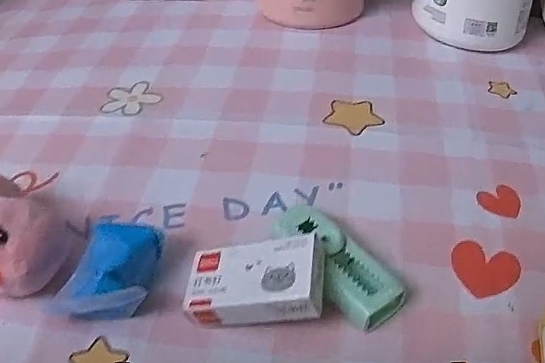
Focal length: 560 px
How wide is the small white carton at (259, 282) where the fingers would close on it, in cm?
Approximately 3.3 centimeters.
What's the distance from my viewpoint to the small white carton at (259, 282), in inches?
8.6 inches.
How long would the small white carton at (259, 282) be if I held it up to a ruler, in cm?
It's about 5.7 centimeters long.
